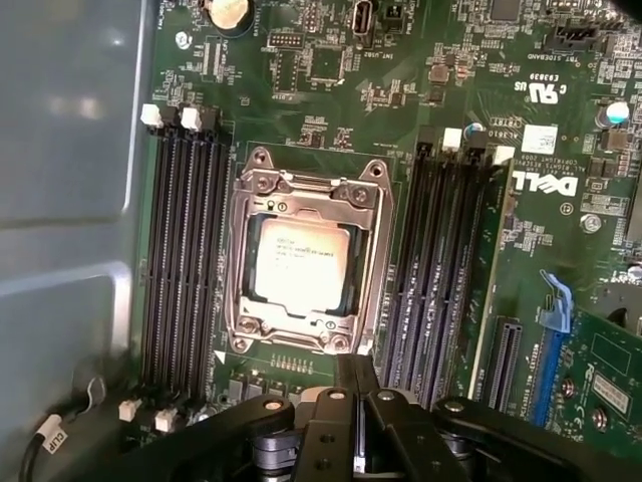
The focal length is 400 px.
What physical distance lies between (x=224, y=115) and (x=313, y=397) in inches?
5.40

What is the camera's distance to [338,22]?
0.178 m

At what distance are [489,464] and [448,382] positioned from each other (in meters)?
0.077

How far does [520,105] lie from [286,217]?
112mm

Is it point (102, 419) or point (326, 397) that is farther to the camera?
point (102, 419)

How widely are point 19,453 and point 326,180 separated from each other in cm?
17.2

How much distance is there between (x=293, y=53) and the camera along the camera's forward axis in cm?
18.3

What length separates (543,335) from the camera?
0.174 meters

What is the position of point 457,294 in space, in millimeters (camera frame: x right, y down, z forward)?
(60, 22, 176)

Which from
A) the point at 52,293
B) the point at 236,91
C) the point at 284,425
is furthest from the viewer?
the point at 236,91

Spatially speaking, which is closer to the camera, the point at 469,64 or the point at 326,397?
the point at 326,397

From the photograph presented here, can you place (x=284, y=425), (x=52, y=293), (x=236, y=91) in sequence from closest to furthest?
(x=284, y=425)
(x=52, y=293)
(x=236, y=91)

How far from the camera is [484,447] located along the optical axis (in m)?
0.101

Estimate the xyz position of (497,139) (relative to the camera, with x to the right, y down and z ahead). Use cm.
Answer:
(7.6, -4.6, 17.0)

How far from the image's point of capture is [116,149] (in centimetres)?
18.5

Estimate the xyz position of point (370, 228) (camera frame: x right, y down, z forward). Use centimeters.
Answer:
(2.2, -0.8, 17.7)

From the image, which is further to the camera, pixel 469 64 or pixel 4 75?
pixel 469 64

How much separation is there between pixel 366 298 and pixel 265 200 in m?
0.065

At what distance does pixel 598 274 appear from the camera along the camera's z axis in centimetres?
16.8

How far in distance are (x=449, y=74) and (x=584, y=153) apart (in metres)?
0.065

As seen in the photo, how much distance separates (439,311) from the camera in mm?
179

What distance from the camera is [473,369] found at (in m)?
0.166

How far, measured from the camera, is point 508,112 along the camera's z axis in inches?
6.63
